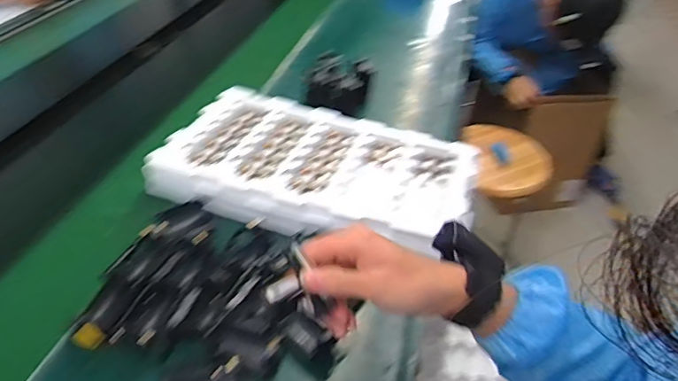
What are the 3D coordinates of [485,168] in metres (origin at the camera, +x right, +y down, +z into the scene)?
(0.365, -0.054, 1.254)

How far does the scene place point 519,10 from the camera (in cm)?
147.2

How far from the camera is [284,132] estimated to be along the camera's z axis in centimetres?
80.4

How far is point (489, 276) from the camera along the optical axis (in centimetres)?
44.7

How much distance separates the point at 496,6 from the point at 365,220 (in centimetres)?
116.6

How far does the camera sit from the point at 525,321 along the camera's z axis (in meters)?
0.432

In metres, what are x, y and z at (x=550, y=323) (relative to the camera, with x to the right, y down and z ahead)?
(0.177, 0.111, 0.422)

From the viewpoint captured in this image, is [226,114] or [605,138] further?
[605,138]

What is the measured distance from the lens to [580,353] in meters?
0.440

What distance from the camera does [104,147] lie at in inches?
42.24

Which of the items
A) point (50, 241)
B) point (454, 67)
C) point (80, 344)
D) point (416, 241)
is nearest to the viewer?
point (80, 344)

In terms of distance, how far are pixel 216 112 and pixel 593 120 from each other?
4.389 feet

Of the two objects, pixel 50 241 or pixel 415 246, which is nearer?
pixel 415 246

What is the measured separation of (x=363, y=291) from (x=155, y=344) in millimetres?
244

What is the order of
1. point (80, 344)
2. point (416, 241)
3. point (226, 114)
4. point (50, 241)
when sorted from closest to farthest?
point (80, 344) → point (416, 241) → point (50, 241) → point (226, 114)

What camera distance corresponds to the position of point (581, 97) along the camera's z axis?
5.122 ft

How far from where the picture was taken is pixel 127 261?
56.5 cm

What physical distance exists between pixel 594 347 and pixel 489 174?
0.840 m

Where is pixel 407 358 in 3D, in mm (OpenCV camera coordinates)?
(72, 176, 528)

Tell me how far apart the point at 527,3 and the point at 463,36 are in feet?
1.338

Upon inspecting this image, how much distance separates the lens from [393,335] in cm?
53.8

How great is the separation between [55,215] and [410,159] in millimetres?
623

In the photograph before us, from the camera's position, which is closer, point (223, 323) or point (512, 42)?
point (223, 323)
